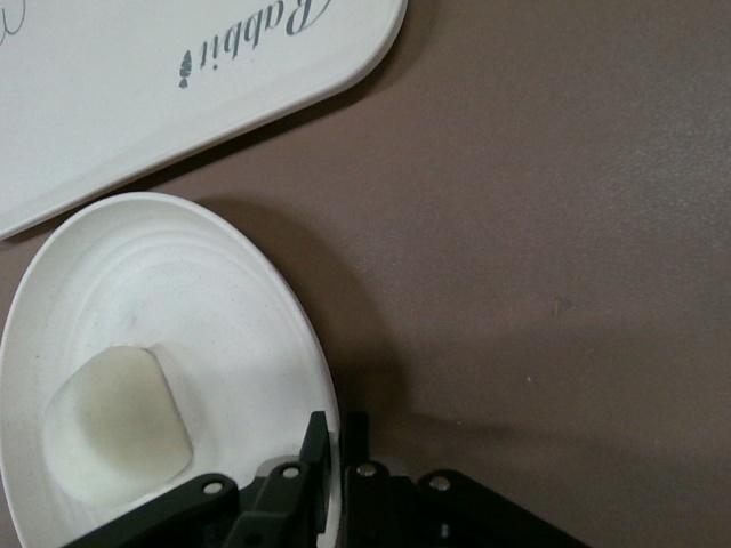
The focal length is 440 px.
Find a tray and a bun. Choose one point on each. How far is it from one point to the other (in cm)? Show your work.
Tray: pixel (171, 91), depth ≈ 20.2 cm
Bun: pixel (114, 425), depth ≈ 16.8 cm
Difference in the image plane ≈ 14.2 cm
Depth difference = 20.2 − 16.8 = 3.4 cm
Distance = √(difference in the image plane² + depth difference²) = √(14.2² + 3.4²) = 14.6 cm
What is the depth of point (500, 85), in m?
0.145
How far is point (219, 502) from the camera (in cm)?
10.5
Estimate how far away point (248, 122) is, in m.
0.178
